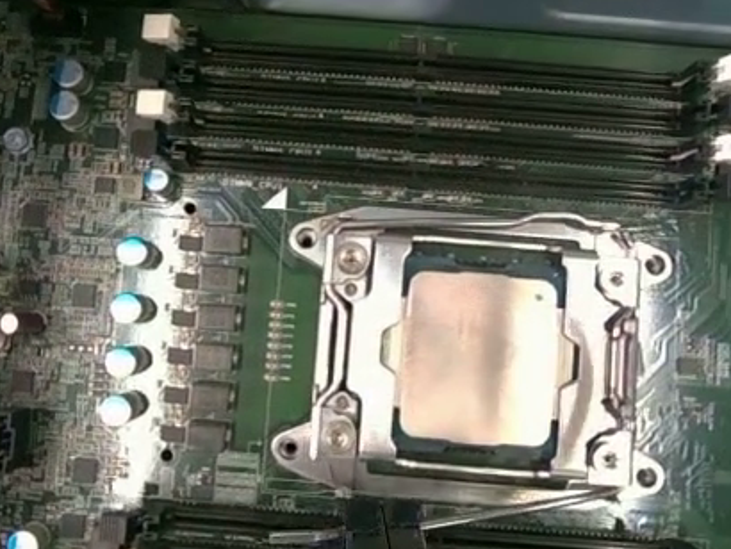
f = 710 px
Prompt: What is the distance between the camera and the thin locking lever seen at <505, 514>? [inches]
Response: Roughly 7 in

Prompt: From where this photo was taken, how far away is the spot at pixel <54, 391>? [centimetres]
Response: Roughly 19 cm

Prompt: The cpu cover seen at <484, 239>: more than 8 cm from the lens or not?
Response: Yes

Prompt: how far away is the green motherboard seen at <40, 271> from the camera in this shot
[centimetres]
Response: Roughly 19 cm

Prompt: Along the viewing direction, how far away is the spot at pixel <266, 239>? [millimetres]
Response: Roughly 190 mm

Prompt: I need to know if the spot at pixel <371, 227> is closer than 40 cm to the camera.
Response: Yes

